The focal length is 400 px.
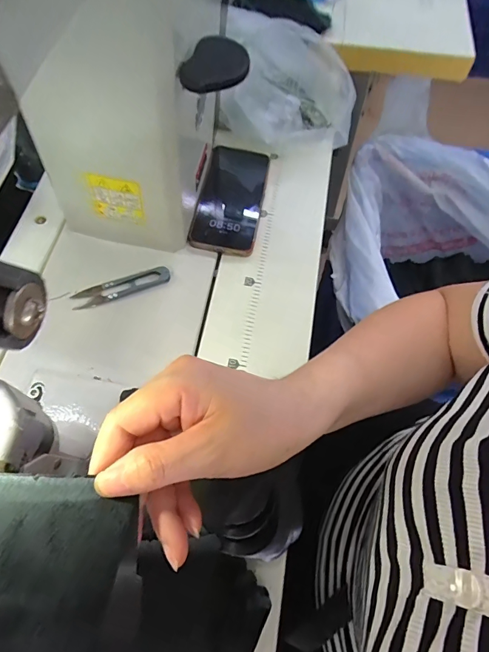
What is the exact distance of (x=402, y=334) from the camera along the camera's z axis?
31.0 centimetres

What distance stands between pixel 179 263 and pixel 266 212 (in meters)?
0.13

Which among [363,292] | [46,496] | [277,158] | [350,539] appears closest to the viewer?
[46,496]

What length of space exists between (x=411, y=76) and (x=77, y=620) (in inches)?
32.28

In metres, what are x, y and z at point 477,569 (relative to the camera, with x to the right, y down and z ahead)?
(0.110, 0.115, 0.190)

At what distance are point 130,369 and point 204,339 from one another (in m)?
0.08

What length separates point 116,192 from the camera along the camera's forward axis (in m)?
0.38

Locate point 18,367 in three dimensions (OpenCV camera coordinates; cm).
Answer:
(-21.3, 3.9, 37.9)

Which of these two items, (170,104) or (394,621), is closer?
(394,621)

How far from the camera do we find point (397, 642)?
7.90 inches

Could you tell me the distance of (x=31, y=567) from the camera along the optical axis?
184mm

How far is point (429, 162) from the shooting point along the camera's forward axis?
77.7cm

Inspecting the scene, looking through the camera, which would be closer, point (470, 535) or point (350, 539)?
point (470, 535)

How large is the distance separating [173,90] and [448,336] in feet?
0.95

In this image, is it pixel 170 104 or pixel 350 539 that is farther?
pixel 350 539

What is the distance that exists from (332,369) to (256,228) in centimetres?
27.0

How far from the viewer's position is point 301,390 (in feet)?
0.77

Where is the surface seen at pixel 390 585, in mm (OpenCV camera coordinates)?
(80, 142, 221)

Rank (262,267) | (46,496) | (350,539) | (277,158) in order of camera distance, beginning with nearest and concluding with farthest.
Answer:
(46,496) < (350,539) < (262,267) < (277,158)

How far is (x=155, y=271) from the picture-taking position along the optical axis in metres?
0.44

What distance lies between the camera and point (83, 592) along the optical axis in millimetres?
190

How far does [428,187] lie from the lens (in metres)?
0.81

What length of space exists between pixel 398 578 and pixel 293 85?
1.811 ft
